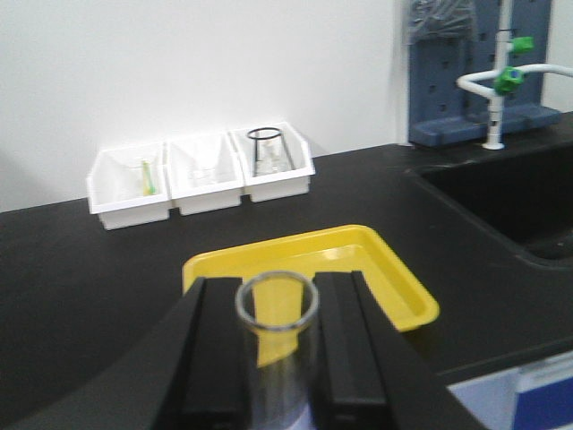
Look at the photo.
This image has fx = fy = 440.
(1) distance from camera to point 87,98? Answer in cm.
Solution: around 102.5 cm
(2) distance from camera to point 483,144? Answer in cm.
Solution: around 115.2 cm
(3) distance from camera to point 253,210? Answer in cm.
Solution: around 95.3 cm
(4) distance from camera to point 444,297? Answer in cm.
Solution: around 64.7 cm
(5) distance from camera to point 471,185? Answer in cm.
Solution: around 109.3 cm
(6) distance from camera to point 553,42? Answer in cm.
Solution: around 122.3 cm
